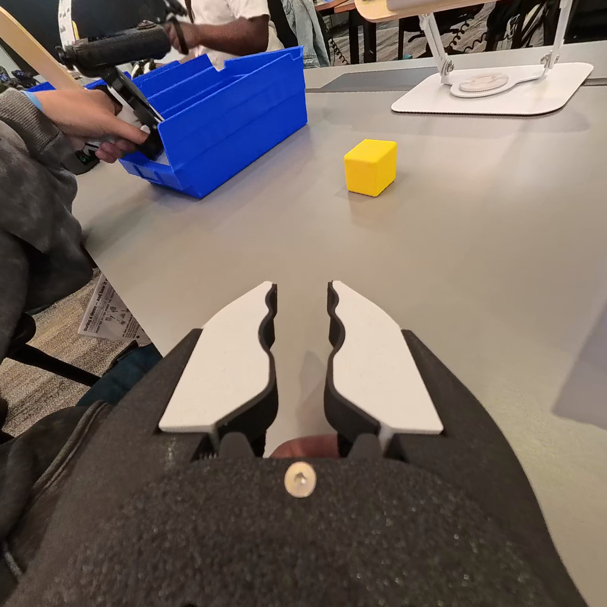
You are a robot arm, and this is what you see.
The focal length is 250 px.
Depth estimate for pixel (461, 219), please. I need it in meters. 0.236 meters
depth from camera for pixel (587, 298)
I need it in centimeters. 16.6 centimeters
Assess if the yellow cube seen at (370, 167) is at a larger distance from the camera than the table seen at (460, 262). yes
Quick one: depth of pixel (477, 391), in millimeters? 148 millimeters
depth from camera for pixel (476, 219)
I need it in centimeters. 23.1 centimeters
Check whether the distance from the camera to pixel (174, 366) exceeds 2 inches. yes
